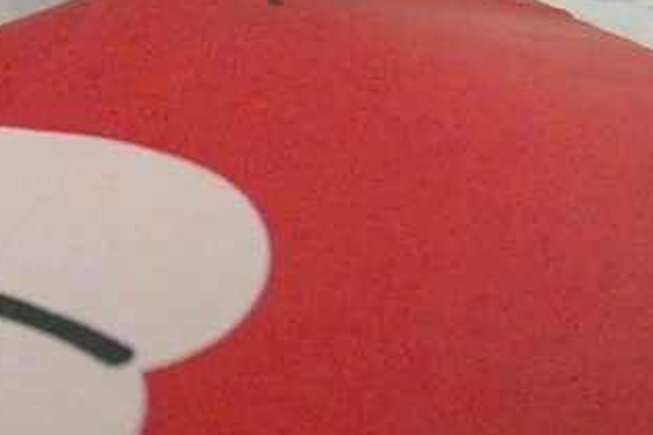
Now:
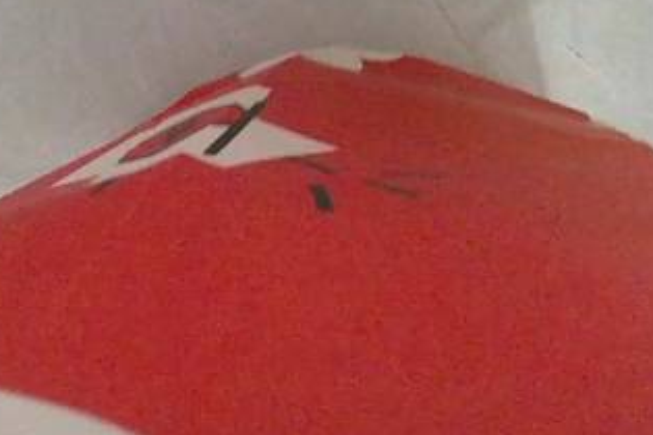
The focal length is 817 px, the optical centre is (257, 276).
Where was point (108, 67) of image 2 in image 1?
out of view
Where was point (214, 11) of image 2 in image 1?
out of view
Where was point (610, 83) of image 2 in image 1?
out of view
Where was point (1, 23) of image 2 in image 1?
out of view
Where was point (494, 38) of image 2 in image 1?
out of view
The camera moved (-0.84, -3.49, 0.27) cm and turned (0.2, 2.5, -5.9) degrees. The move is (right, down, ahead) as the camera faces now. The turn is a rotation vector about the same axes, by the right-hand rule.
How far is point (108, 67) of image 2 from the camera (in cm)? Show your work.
Same point in image 1: out of view, so can't triangulate
Depth by eye ≈ 20.4 cm
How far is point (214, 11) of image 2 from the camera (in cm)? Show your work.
Same point in image 1: out of view, so can't triangulate
Depth by eye ≈ 19.7 cm
